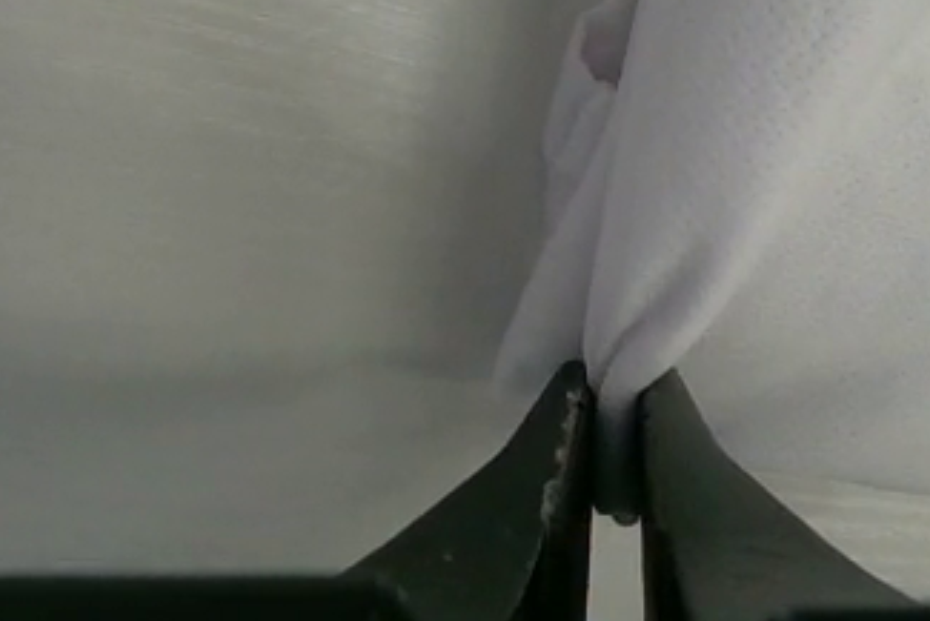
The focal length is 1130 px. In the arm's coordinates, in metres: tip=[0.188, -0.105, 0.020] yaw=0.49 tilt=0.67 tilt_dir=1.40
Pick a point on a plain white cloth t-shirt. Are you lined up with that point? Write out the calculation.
Plain white cloth t-shirt: at (891, 70)
Where the gripper would land, going straight down: (607, 385)
Error right in the picture ~ 0.043 m
Error up in the picture ~ 0.038 m
Picture right, in the arm's axes = (cos(yaw), sin(yaw)) = (cos(0.49), sin(0.49)) = (0.882, 0.471)
Picture up, in the arm's axes = (-sin(yaw), cos(yaw)) = (-0.471, 0.882)
Move = error right * picture right + error up * picture up = 0.043 * (0.882, 0.471) + 0.038 * (-0.471, 0.882) = (0.020, 0.054) m
Goal = tip + move = (0.188, -0.105) + (0.020, 0.054) = (0.208, -0.051) m
Distance to move = sqrt(0.020**2 + 0.054**2) = 0.058 m
Lined up (within 0.02 m)? 0.058 >= 0.02, so no
